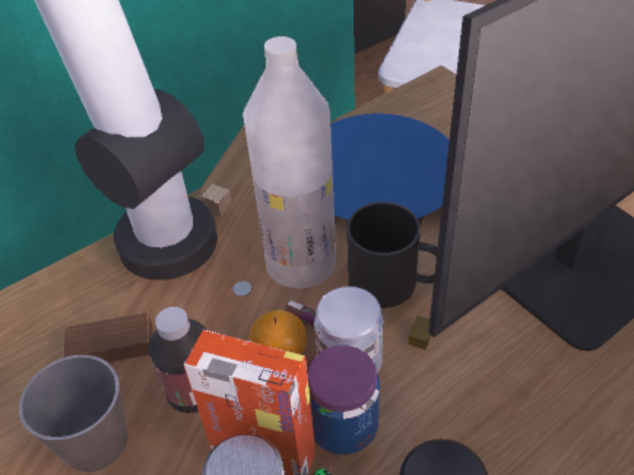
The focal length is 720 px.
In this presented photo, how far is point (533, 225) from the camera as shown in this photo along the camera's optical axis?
0.690m

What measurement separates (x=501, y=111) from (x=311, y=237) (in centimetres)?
33.9

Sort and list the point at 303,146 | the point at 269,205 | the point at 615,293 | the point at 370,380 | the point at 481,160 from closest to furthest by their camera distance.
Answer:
the point at 481,160 < the point at 370,380 < the point at 303,146 < the point at 269,205 < the point at 615,293

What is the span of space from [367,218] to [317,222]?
7.3cm

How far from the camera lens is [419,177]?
100.1cm

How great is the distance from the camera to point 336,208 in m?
0.952

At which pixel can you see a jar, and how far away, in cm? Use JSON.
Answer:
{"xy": [349, 322], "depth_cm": 72.9}

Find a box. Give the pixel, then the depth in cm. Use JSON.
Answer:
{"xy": [254, 396], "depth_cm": 60.9}

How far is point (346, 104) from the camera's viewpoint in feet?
4.873

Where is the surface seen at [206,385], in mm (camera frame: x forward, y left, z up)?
(622, 92, -124)

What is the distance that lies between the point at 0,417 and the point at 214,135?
657 mm

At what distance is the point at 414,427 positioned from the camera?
751 millimetres

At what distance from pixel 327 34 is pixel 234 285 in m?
0.636

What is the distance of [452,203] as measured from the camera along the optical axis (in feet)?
1.851

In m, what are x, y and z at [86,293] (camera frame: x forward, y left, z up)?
(0.896, 0.276, -0.066)

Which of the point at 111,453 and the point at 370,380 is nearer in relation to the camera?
the point at 370,380

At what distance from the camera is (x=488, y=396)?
76.9 cm

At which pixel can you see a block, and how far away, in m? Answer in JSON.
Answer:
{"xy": [110, 338], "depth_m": 0.818}

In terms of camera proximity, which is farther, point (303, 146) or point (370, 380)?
point (303, 146)

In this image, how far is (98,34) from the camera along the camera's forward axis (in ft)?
2.308

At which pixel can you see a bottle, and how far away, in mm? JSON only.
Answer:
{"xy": [173, 355], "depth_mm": 711}
